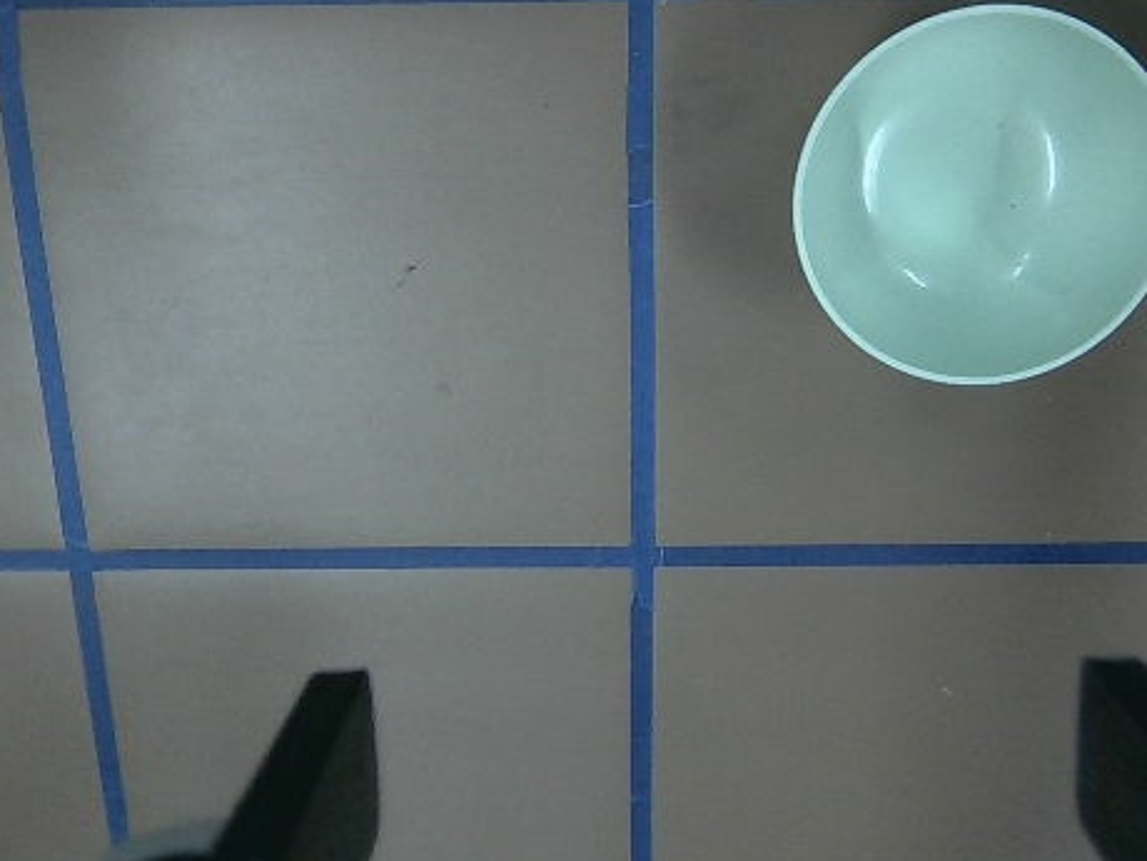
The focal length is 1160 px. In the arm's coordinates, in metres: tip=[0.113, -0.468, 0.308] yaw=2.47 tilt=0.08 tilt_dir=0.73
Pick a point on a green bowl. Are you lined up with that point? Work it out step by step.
Green bowl: pixel (991, 173)
Spot straight below the gripper: (674, 268)
Offset right in the picture: about 0.124 m
Offset up in the picture: about 0.037 m
Picture right, in the arm's axes = (cos(yaw), sin(yaw)) = (cos(2.47), sin(2.47)) = (-0.783, 0.622)
Picture up, in the arm's axes = (-sin(yaw), cos(yaw)) = (-0.622, -0.783)
Move = offset right * picture right + offset up * picture up = 0.124 * (-0.783, 0.622) + 0.037 * (-0.622, -0.783) = (-0.120, 0.048) m
Target = tip + move = (0.113, -0.468) + (-0.120, 0.048) = (-0.007, -0.420) m
Distance to move = sqrt((-0.120)^2 + 0.048^2) = 0.129 m
Lined up (within 0.02 m)? 0.129 >= 0.02, so no
